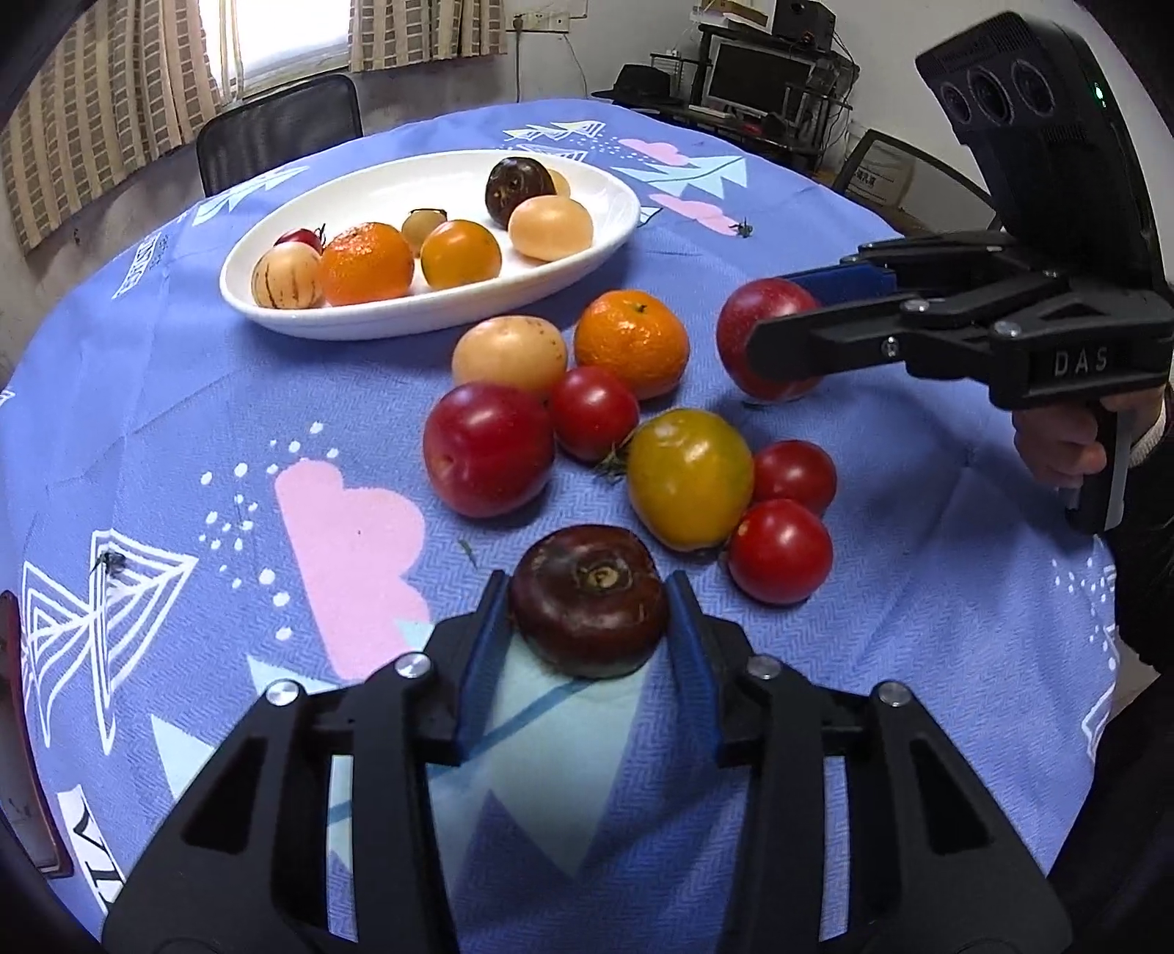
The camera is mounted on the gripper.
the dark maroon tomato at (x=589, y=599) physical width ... 4 cm
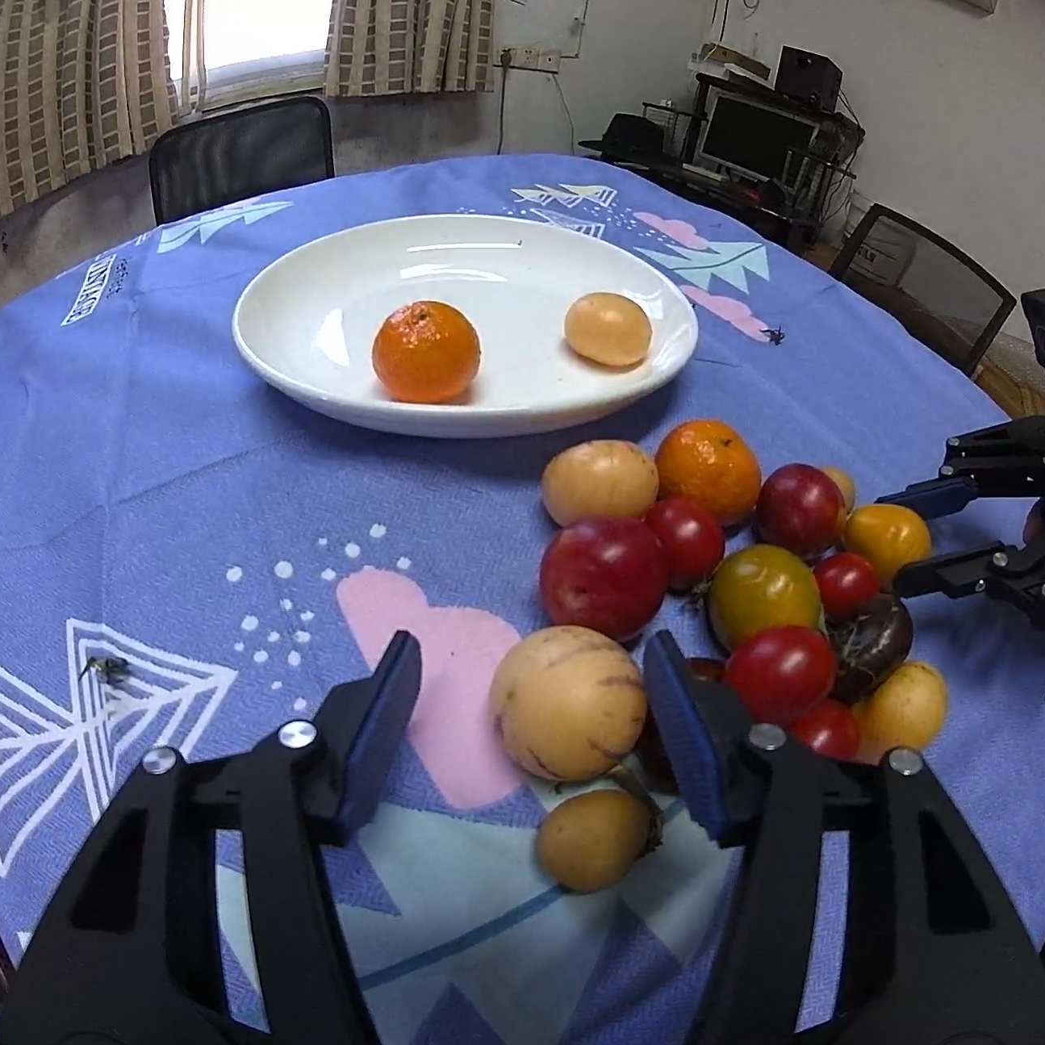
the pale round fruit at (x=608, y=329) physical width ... 5 cm
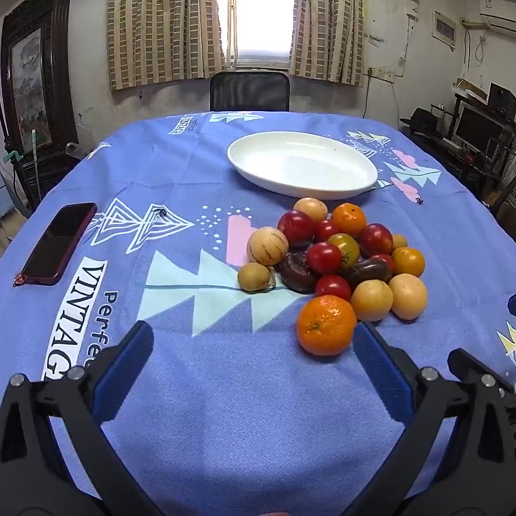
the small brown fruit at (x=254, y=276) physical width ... 3 cm
